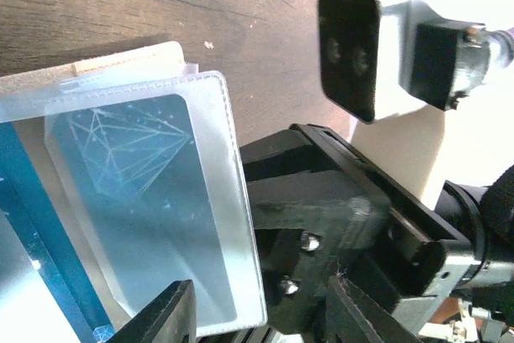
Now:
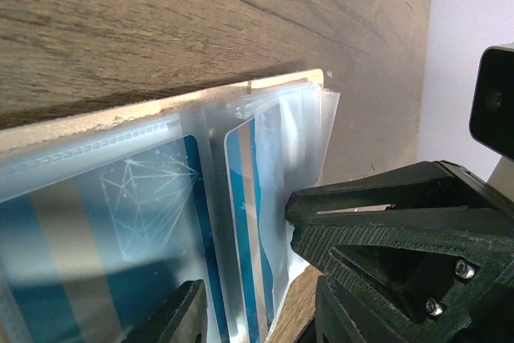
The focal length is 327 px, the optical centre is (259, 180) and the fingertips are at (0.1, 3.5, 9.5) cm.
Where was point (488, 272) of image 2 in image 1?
[330, 240]
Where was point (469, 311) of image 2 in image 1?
[323, 282]
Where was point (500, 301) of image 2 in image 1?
[350, 266]
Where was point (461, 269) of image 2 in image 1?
[304, 241]
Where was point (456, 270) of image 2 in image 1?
[301, 243]
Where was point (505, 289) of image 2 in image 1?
[351, 253]
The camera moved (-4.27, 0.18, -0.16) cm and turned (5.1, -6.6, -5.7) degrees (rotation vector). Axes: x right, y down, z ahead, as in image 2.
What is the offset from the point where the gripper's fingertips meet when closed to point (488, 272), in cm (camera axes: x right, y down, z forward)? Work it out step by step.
Match in image 1: (330, 240)
Lens distortion: small
With the camera's turn undone = (330, 240) rotated by (-5.1, 6.6, 5.7) degrees = (364, 282)
Parallax in x = 364 - 488 = -124 px
Pixels from centre = 364 - 259 = 105 px
Depth = (focal length * move right - pixels from centre * move ahead) / parallax = (327 * (-4.27) - 105 * (-0.16)) / (-124) = (-1396.29 - (-16.8)) / (-124) = -1379.49 / (-124) = 11.1 cm
Right of the camera = (x - centre x) * depth / focal length = (488 - 259) * 11.1 / 327 = 7.8 cm
Down from the camera = (y - centre y) * depth / focal length = (272 - 180) * 11.1 / 327 = 3.1 cm
From the fingertips = (right, down, depth) - fingertips = (7.8, 3.1, 11.1) - (0.1, 3.5, 9.5) = (7.7, -0.4, 1.6) cm
If I closed now, would that point be between the fingertips? no
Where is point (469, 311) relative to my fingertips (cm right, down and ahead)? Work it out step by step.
Match in image 1: (323, 282)
Lens distortion: small
With the camera's turn undone = (323, 282) rotated by (-5.1, 6.6, 5.7) degrees = (353, 327)
Parallax in x = 353 - 469 = -116 px
Pixels from centre = 353 - 259 = 94 px
Depth = (focal length * move right - pixels from centre * move ahead) / parallax = (327 * (-4.27) - 94 * (-0.16)) / (-116) = (-1396.29 - (-15.04)) / (-116) = -1381.25 / (-116) = 11.9 cm
Right of the camera ~ 7.8 cm
Down from the camera ~ 4.9 cm
From the fingertips = (right, down, depth) - fingertips = (7.8, 4.9, 11.9) - (0.1, 3.5, 9.5) = (7.7, 1.4, 2.4) cm
If I closed now, would that point be between the fingertips? no
